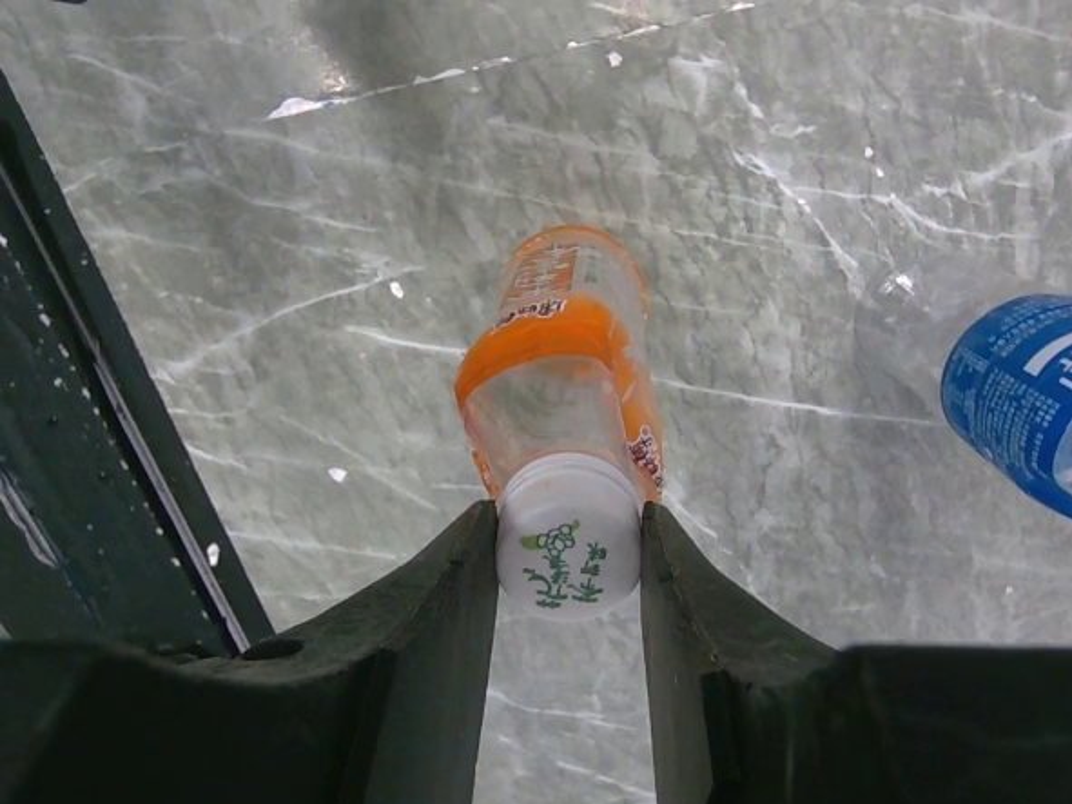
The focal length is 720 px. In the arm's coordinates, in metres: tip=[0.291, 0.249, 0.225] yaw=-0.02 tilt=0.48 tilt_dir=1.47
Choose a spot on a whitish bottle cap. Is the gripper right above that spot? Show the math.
Whitish bottle cap: pixel (570, 507)
Going straight down, the gripper lands at: (568, 519)
Offset right in the image ≈ 0.001 m
Offset up in the image ≈ 0.008 m
Image right, in the arm's axes = (cos(yaw), sin(yaw)) = (cos(-0.02), sin(-0.02)) = (1.000, -0.020)
Image up, in the arm's axes = (-sin(yaw), cos(yaw)) = (0.020, 1.000)
Move = offset right * image right + offset up * image up = 0.001 * (1.000, -0.020) + 0.008 * (0.020, 1.000) = (0.001, 0.008) m
Target = tip + move = (0.291, 0.249) + (0.001, 0.008) = (0.292, 0.257) m
Length of the move = sqrt(0.001^2 + 0.008^2) = 0.008 m
Lined up (within 0.02 m)? 0.008 < 0.02, so yes
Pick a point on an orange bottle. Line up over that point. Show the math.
Orange bottle: pixel (554, 385)
Going straight down, the gripper lands at: (568, 519)
Offset right in the image ≈ -0.002 m
Offset up in the image ≈ 0.019 m
Image right, in the arm's axes = (cos(yaw), sin(yaw)) = (cos(-0.02), sin(-0.02)) = (1.000, -0.020)
Image up, in the arm's axes = (-sin(yaw), cos(yaw)) = (0.020, 1.000)
Move = offset right * image right + offset up * image up = -0.002 * (1.000, -0.020) + 0.019 * (0.020, 1.000) = (-0.002, 0.019) m
Target = tip + move = (0.291, 0.249) + (-0.002, 0.019) = (0.289, 0.268) m
Length of the move = sqrt((-0.002)^2 + 0.019^2) = 0.019 m
Lined up before moving (within 0.02 m)? 0.019 < 0.02, so yes
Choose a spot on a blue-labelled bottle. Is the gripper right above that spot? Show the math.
Blue-labelled bottle: pixel (1042, 376)
Going straight down, the gripper lands at: (568, 519)
Offset right in the image ≈ 0.142 m
Offset up in the image ≈ 0.008 m
Image right, in the arm's axes = (cos(yaw), sin(yaw)) = (cos(-0.02), sin(-0.02)) = (1.000, -0.020)
Image up, in the arm's axes = (-sin(yaw), cos(yaw)) = (0.020, 1.000)
Move = offset right * image right + offset up * image up = 0.142 * (1.000, -0.020) + 0.008 * (0.020, 1.000) = (0.142, 0.005) m
Target = tip + move = (0.291, 0.249) + (0.142, 0.005) = (0.433, 0.254) m
Length of the move = sqrt(0.142^2 + 0.005^2) = 0.142 m
Lined up (within 0.02 m)? 0.142 >= 0.02, so no
